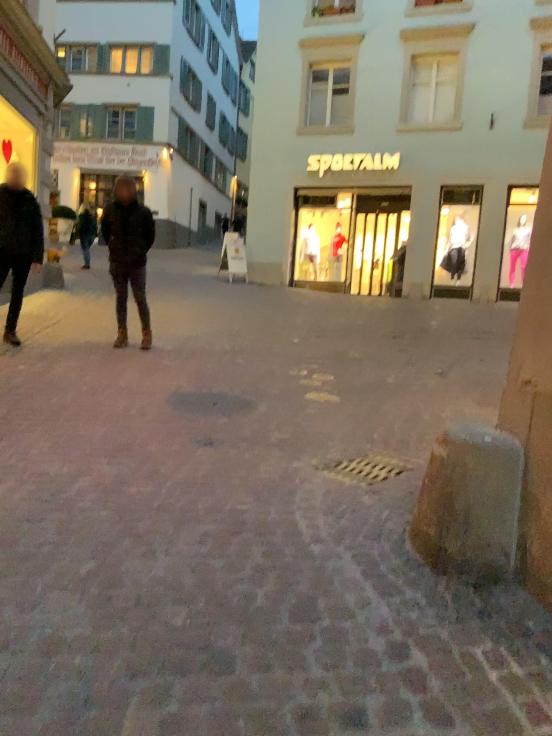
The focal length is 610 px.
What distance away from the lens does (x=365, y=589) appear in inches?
85.4

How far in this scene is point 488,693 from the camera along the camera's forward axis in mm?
1722

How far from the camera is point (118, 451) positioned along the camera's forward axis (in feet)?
11.1

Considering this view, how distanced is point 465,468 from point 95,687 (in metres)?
1.42

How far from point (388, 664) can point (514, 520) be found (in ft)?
2.47

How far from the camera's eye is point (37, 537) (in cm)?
233

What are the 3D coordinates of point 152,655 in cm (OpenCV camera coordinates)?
(-35, 84, 174)

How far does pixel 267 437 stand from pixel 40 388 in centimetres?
180

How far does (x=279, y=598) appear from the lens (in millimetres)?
2072

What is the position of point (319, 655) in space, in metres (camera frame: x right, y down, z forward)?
(0.13, 0.88, 1.81)

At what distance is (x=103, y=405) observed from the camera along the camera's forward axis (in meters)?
4.19

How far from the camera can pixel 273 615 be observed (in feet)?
6.47

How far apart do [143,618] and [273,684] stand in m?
0.47

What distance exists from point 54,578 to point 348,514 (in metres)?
1.31

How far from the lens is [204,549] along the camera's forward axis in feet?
7.74

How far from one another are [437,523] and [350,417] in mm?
2193

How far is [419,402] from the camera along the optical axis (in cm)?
494

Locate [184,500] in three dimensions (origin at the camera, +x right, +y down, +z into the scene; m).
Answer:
(-0.42, 0.64, 2.79)
